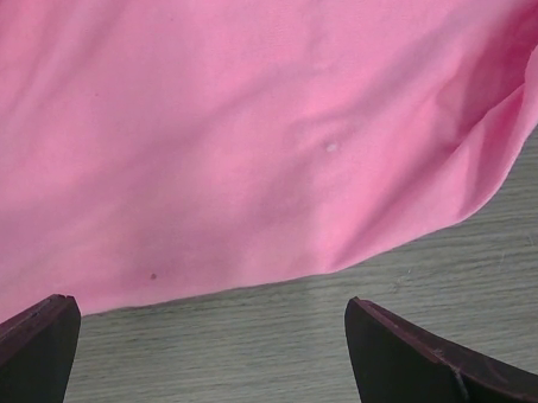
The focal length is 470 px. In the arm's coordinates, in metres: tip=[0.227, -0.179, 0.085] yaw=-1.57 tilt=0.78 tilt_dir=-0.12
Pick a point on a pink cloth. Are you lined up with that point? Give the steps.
Pink cloth: at (140, 135)
Spot straight below the gripper: (196, 277)
Offset right in the image ≈ -0.024 m
Offset up in the image ≈ 0.064 m
Image right, in the arm's axes = (cos(yaw), sin(yaw)) = (cos(-1.57), sin(-1.57)) = (0.001, -1.000)
Image up, in the arm's axes = (-sin(yaw), cos(yaw)) = (1.000, 0.001)
Move = offset right · image right + offset up · image up = -0.024 · (0.001, -1.000) + 0.064 · (1.000, 0.001) = (0.064, 0.024) m
Goal = tip + move = (0.227, -0.179) + (0.064, 0.024) = (0.291, -0.155) m
Distance to move = √(0.064² + 0.024²) = 0.068 m
Lined up (within 0.02 m)? 0.068 ≥ 0.02, so no
